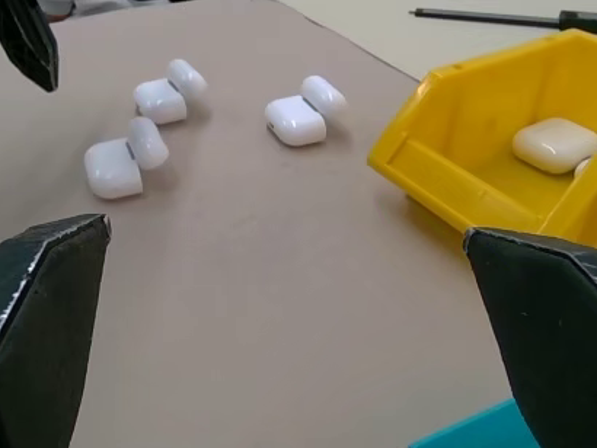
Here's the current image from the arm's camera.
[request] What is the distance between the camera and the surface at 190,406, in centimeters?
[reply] 24.0
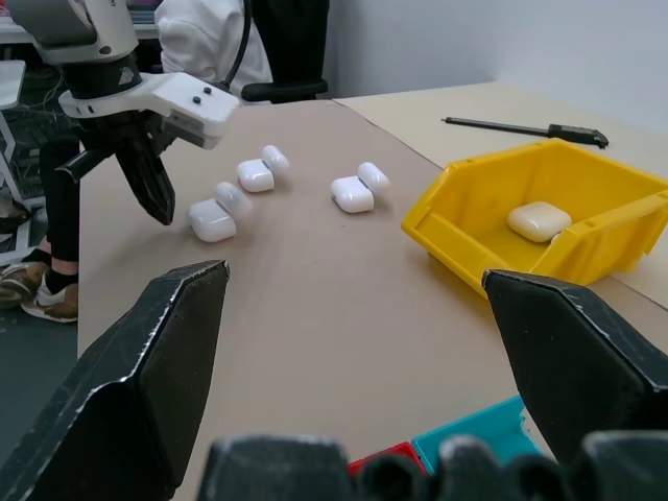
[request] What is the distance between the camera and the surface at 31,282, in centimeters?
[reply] 124.2
